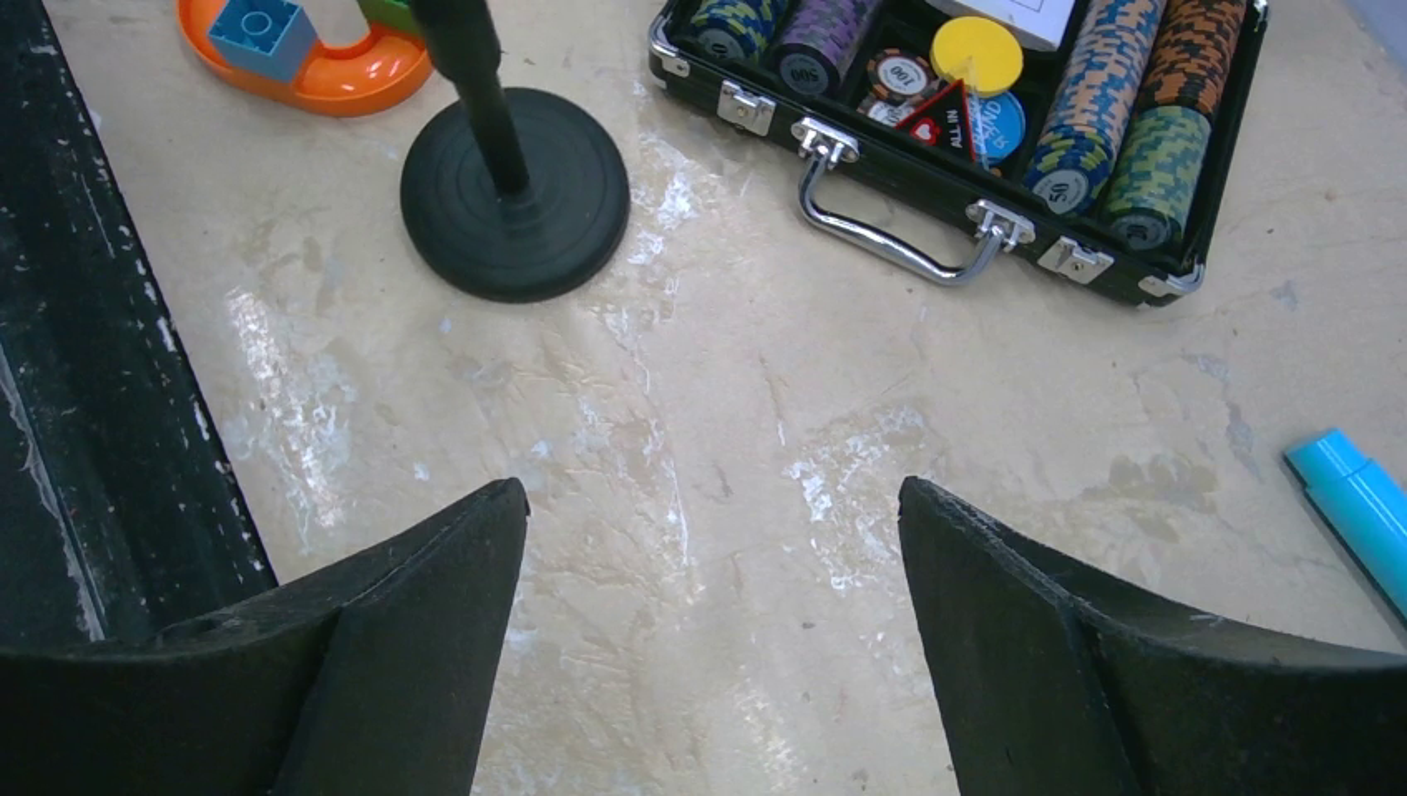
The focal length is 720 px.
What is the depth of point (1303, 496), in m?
0.366
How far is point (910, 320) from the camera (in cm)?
36.8
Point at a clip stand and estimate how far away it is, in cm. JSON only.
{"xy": [515, 183], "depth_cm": 33.2}
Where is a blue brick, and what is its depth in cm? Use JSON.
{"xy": [266, 57], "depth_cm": 32.8}
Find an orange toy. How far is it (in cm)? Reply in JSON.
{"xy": [359, 78], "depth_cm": 35.6}
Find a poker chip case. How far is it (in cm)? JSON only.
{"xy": [974, 198], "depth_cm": 35.1}
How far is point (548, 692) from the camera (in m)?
0.304
